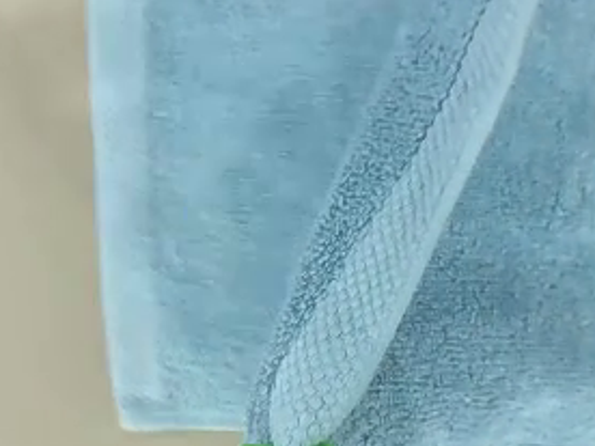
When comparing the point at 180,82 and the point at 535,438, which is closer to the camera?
the point at 535,438

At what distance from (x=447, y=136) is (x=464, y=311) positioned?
5.8 cm

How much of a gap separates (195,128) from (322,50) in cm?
4.8

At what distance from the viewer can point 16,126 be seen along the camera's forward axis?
0.861 ft

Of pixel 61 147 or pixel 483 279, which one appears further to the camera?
pixel 61 147

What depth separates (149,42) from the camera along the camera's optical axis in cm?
24.9

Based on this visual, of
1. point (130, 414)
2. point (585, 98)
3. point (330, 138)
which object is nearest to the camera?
point (585, 98)

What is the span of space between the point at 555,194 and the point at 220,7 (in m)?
0.12

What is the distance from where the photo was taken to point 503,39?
188 millimetres

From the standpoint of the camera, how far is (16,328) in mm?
275

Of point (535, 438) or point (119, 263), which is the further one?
point (119, 263)

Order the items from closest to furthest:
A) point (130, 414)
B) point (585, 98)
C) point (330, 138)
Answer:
point (585, 98) < point (330, 138) < point (130, 414)

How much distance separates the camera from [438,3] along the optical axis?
20.1 cm

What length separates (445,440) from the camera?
22.5 centimetres

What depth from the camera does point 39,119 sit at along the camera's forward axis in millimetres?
261

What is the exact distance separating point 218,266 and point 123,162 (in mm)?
47

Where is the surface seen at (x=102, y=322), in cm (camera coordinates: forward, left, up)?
(26.9, 6.9, -3.5)

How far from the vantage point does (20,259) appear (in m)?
0.27

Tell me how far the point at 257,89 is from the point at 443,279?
0.08 meters

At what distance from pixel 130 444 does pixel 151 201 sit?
9.1 cm

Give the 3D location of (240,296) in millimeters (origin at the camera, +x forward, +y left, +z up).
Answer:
(258, 19, -24)

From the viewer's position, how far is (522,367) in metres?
0.22

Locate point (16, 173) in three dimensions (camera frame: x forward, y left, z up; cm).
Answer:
(26.6, 10.0, 1.9)
